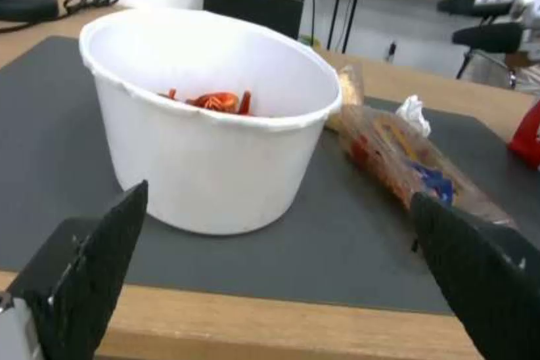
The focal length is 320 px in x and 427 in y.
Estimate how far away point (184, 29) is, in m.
0.373
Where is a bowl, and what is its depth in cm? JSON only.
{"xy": [207, 124], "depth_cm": 21.0}
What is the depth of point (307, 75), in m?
0.336
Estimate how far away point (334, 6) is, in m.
2.811
